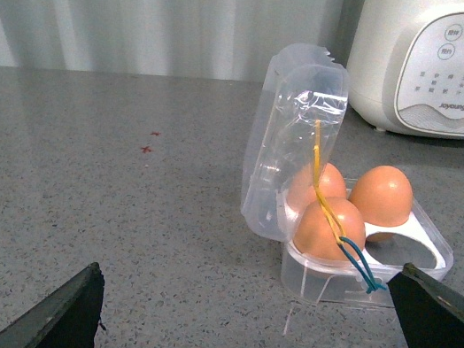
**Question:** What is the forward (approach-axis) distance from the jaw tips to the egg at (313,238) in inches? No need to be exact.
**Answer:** 4 inches.

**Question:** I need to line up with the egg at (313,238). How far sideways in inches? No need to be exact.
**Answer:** 2 inches to the right.

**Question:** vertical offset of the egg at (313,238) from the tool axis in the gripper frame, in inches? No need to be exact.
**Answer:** 2 inches down.

